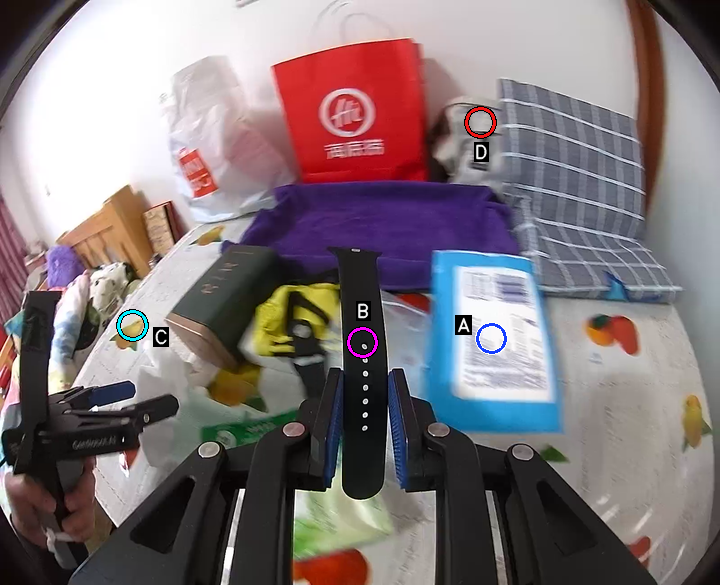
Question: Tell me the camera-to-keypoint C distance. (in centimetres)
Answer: About 32 cm

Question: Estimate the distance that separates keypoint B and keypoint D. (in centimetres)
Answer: About 40 cm

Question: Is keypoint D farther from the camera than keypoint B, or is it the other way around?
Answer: Keypoint D

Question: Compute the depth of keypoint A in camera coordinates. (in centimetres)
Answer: About 17 cm

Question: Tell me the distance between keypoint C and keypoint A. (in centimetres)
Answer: About 48 cm

